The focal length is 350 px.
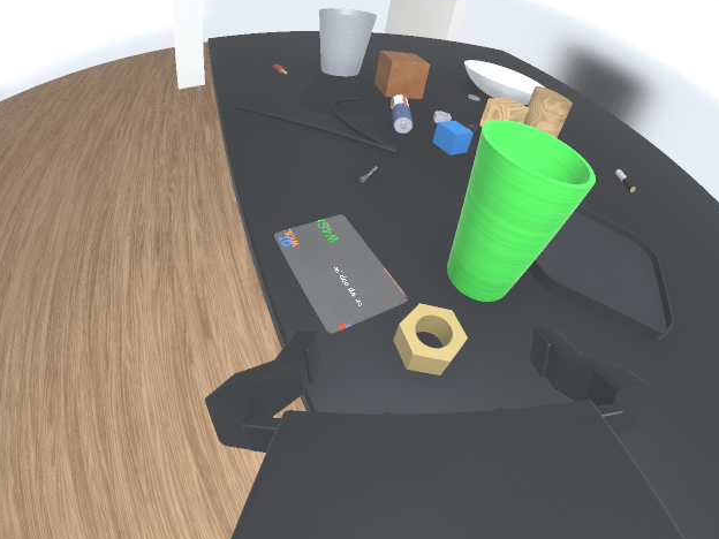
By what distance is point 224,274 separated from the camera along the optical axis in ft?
3.899

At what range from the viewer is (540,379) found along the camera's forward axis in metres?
0.179

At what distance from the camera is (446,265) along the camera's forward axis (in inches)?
9.13

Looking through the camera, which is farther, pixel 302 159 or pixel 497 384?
pixel 302 159

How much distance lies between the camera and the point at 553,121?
38.0cm

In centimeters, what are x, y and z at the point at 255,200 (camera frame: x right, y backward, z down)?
(-7.9, -25.5, -5.1)

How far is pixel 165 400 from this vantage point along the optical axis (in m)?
0.862

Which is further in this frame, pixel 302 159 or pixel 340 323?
pixel 302 159

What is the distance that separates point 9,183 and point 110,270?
56.39 inches

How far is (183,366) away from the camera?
37.05 inches

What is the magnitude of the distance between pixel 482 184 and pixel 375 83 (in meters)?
0.375

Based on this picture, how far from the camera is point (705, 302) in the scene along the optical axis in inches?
9.56

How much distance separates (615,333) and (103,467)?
1145 mm

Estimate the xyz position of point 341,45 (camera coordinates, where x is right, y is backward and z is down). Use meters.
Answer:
(-0.032, -0.431, -0.318)

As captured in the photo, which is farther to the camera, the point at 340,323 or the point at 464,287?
the point at 464,287

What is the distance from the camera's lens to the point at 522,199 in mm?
148

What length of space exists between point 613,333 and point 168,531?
100.3 centimetres
